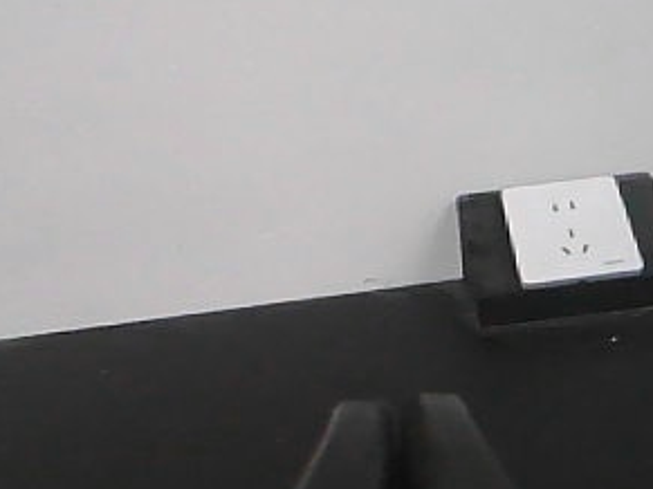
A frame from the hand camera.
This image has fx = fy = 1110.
- What's the depth to the point at (126, 50)? [centimeters] No need to be exact.
- Approximately 78 cm.
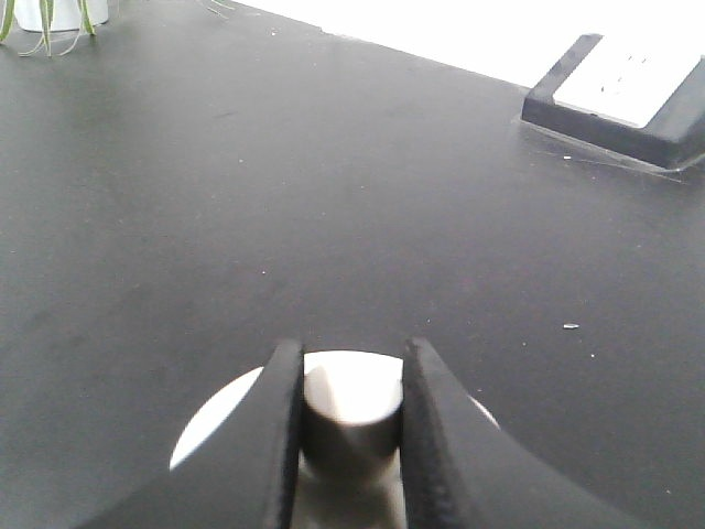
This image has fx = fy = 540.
- What's the depth to the point at (223, 67)? [centimeters] No need to be exact.
- Approximately 70 cm.
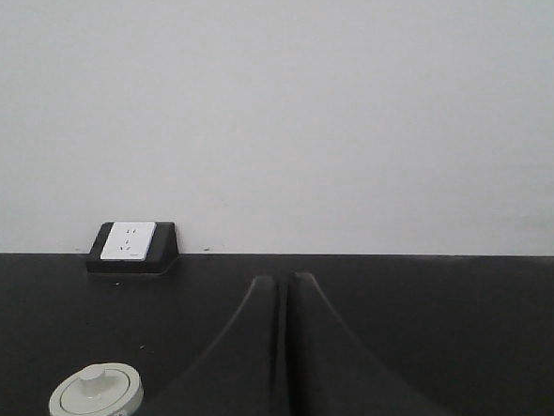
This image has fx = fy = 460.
- What's the depth to the point at (375, 325)? [centimeters] No need to be exact.
- Approximately 66 cm.
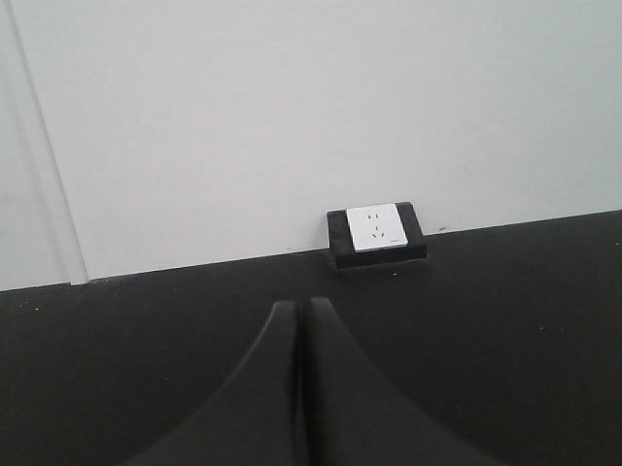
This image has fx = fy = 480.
- What's the depth to the point at (259, 127)? [centimeters] No need to be exact.
- Approximately 77 cm.
